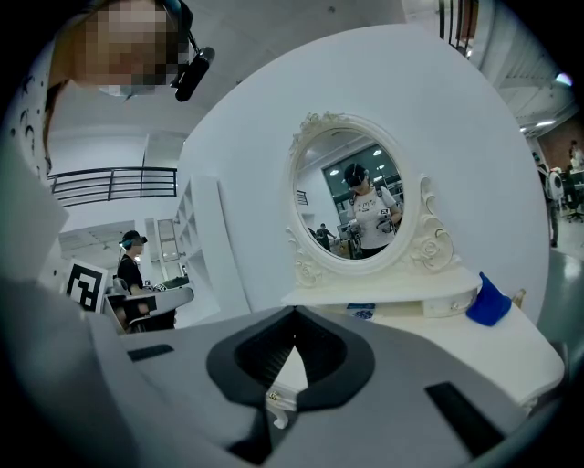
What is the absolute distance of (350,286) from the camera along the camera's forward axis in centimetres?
51.5

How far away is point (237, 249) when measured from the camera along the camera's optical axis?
1.082 m

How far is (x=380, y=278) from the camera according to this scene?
0.450 metres

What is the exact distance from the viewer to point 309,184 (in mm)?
612

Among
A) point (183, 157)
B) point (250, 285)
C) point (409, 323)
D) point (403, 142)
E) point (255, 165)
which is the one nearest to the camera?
point (409, 323)

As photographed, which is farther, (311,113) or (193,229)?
(193,229)

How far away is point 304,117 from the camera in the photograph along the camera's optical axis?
560mm

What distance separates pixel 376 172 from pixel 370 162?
1.77 inches

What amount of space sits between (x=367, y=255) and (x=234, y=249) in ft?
3.253

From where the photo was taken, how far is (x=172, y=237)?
1.502m

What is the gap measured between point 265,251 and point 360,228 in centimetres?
58.6

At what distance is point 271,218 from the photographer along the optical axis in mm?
785

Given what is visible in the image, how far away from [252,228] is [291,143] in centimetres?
57.3

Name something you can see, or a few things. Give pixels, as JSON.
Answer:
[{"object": "drawer knob", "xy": [272, 397]}]

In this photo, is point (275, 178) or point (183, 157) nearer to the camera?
point (275, 178)

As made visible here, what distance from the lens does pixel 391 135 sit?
14.13 inches

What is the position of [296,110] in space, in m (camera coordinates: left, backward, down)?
(-0.014, -0.581, -0.670)

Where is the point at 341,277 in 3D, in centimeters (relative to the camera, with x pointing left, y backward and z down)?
(-20.2, -54.6, 17.2)
